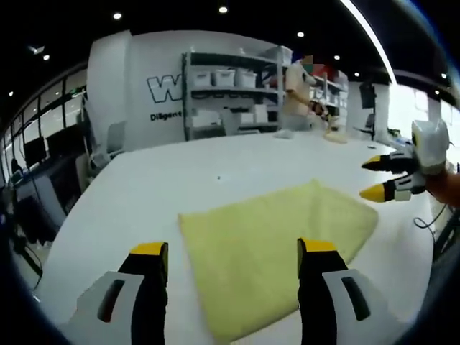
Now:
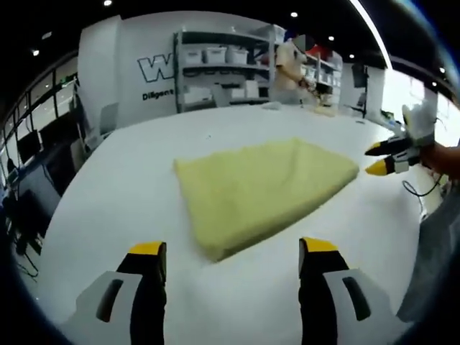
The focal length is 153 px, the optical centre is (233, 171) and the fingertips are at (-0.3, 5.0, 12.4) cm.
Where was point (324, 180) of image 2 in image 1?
[346, 237]
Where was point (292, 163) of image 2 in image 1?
[312, 216]
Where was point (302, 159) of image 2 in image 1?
[322, 213]
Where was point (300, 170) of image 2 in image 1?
[321, 226]
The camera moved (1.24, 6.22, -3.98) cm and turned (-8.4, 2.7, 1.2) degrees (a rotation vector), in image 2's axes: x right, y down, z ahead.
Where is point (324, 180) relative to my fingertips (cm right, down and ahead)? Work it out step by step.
Same point in image 1: (346, 237)
Lens distortion: too large to triangulate
Depth ≈ 24.8 cm
Right of the camera ≈ 16.9 cm
Down from the camera ≈ 1.5 cm
Offset = (right, down, depth) - fingertips = (16.9, 1.5, 24.8) - (-0.3, 5.0, 12.4) = (17.2, -3.5, 12.4) cm
Between the fingers? no
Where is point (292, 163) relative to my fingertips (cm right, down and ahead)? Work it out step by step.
Same point in image 1: (312, 216)
Lens distortion: too large to triangulate
Depth ≈ 30.1 cm
Right of the camera ≈ 12.4 cm
Down from the camera ≈ -1.8 cm
Offset = (right, down, depth) - fingertips = (12.4, -1.8, 30.1) - (-0.3, 5.0, 12.4) = (12.7, -6.8, 17.7) cm
Between the fingers? no
